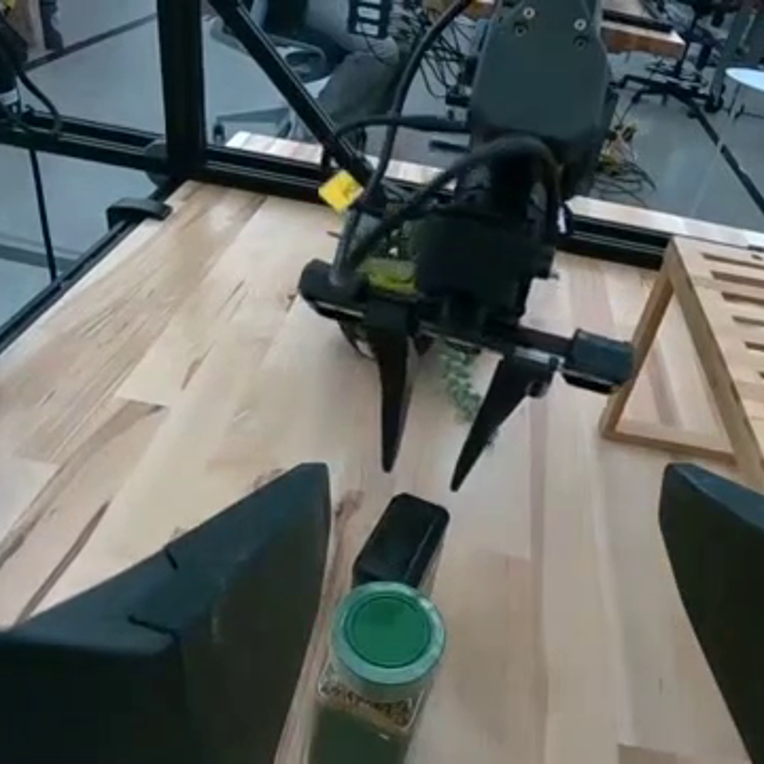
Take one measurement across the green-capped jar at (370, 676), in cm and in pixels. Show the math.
True size ≈ 3.6 cm
Edge pixels: (328, 666), (425, 689)
Apparent size = √((425 − 328)² + (689 − 666)²) = 100 px
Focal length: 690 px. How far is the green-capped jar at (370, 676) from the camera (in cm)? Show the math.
Distance = focal length × true size / apparent size = 690 × 3.6 / 100 = 24.8 cm
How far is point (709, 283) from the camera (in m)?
0.411
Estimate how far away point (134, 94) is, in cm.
280.0
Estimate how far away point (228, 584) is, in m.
0.067
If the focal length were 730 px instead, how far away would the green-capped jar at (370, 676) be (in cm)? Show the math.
Distance = focal length × true size / apparent size = 730 × 3.6 / 100 = 26.3 cm
